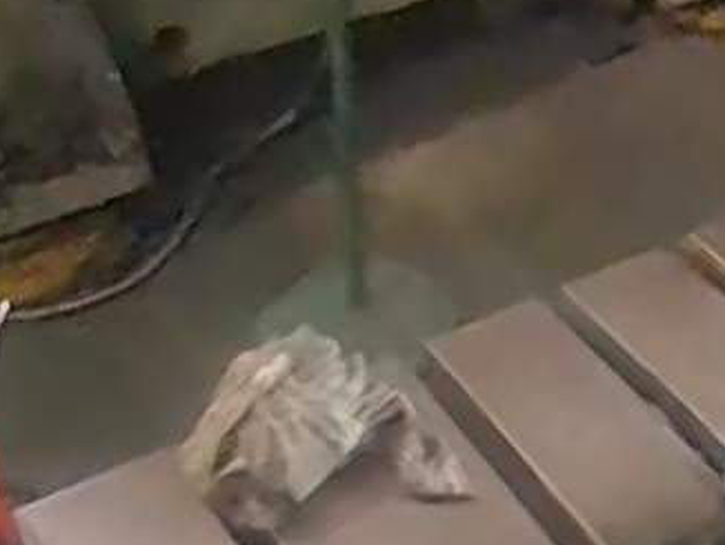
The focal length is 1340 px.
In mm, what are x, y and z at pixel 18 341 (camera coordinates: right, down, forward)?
(-715, 143, 2805)

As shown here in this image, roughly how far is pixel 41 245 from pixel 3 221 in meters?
0.122

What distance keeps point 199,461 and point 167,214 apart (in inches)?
83.72

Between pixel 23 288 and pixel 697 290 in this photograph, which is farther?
pixel 23 288

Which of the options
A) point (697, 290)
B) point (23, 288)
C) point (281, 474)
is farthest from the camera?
point (23, 288)

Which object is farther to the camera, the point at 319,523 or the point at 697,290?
the point at 697,290

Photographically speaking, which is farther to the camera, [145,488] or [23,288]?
[23,288]

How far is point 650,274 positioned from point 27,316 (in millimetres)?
2063

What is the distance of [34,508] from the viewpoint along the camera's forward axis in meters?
0.860

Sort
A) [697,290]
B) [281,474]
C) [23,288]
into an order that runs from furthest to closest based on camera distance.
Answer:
[23,288]
[697,290]
[281,474]

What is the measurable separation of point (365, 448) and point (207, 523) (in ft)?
0.360

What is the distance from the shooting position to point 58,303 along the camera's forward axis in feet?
9.339

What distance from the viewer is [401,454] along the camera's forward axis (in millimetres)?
865

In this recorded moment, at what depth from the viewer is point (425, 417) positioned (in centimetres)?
88.5

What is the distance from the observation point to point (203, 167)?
294.2cm

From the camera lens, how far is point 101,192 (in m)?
2.830

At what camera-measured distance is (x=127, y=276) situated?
2.950 meters

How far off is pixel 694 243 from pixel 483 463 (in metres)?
0.258

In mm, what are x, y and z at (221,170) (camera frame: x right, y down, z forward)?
(-312, -226, 2973)

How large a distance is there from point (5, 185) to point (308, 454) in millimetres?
2051

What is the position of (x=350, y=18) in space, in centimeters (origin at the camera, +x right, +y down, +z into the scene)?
(-2.7, -55.7, 294.5)

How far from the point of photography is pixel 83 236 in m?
2.839

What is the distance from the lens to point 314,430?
0.837 meters
